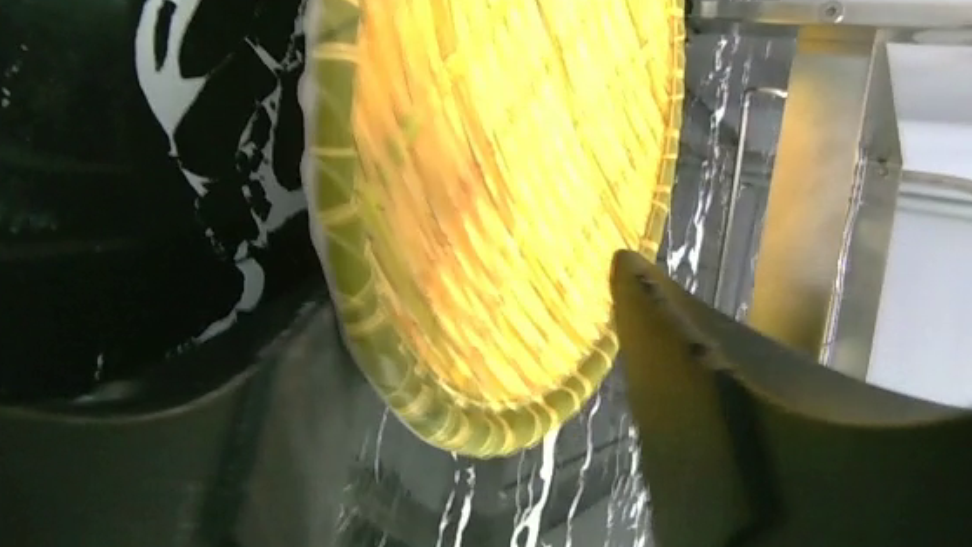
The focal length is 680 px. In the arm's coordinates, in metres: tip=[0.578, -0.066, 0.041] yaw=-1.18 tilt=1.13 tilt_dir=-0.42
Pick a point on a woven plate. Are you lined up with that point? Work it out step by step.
Woven plate: pixel (490, 94)
Going straight down, the gripper lands at: (443, 251)
Offset right in the image: about 0.018 m
Offset up in the image: about 0.035 m
Image right, in the arm's axes = (cos(yaw), sin(yaw)) = (cos(-1.18), sin(-1.18)) = (0.381, -0.925)
Image up, in the arm's axes = (-sin(yaw), cos(yaw)) = (0.925, 0.381)
Move = offset right * image right + offset up * image up = 0.018 * (0.381, -0.925) + 0.035 * (0.925, 0.381) = (0.039, -0.003) m
Target = tip + move = (0.578, -0.066) + (0.039, -0.003) = (0.617, -0.069) m
Length of the move = sqrt(0.039^2 + (-0.003)^2) = 0.039 m
Lined up (within 0.02 m)? 0.039 >= 0.02, so no
